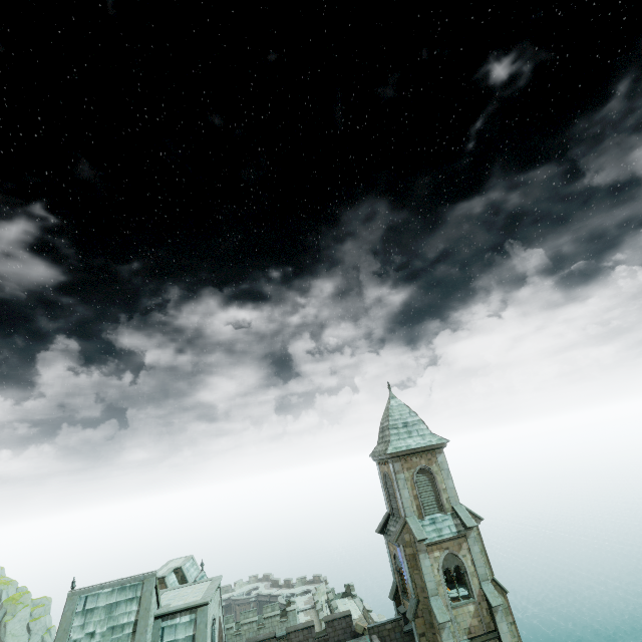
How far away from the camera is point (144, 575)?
22.6 m

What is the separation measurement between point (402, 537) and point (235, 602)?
6418cm

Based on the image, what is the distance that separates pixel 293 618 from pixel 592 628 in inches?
3507

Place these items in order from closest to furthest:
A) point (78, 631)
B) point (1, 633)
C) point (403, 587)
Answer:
point (78, 631) → point (403, 587) → point (1, 633)

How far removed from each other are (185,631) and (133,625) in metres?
3.31

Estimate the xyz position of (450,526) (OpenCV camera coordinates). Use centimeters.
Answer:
(1020, 1611, 2520)

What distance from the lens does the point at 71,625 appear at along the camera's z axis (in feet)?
67.8

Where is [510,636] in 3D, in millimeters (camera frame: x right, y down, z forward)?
(13033, 21745, 22125)

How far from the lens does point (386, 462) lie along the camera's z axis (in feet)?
94.4

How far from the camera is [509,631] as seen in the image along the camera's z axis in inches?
875

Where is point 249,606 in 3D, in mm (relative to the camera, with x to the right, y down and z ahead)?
(-14831, 59012, 66375)

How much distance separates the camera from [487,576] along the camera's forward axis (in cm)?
2389

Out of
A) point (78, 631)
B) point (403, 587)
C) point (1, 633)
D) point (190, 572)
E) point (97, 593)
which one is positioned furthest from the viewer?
point (1, 633)

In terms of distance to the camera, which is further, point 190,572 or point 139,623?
point 190,572

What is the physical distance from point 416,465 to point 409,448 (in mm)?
1560

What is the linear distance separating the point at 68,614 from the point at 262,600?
59.5 m

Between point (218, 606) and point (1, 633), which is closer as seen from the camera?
point (218, 606)

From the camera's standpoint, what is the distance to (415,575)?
78.9ft

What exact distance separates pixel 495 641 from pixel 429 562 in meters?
6.16

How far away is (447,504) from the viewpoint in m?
26.4

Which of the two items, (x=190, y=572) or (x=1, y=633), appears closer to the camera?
(x=190, y=572)

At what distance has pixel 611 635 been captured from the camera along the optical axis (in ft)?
251

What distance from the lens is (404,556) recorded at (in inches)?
968
